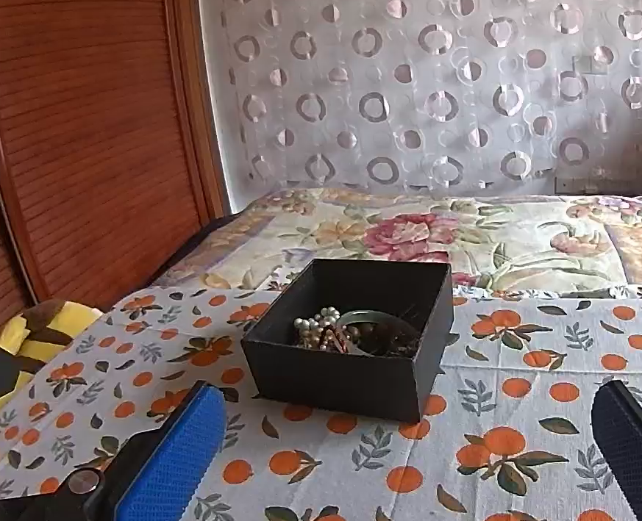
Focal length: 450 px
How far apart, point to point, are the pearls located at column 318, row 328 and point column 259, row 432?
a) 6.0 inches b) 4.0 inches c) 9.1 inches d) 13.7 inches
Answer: b)
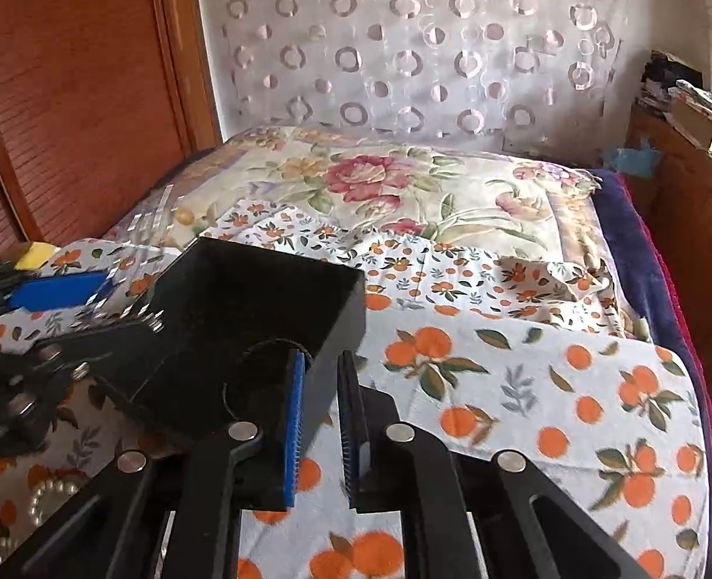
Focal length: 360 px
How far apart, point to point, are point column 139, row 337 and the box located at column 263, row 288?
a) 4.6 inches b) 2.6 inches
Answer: a)
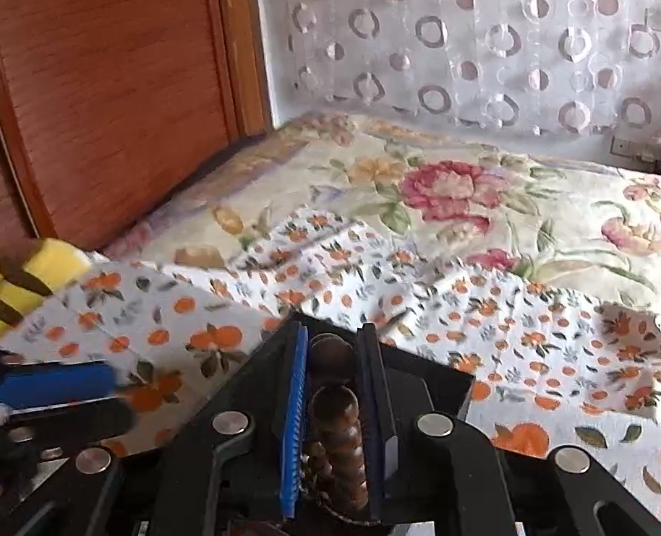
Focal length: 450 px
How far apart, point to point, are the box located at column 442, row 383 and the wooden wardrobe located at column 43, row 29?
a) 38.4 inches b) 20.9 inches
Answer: a)
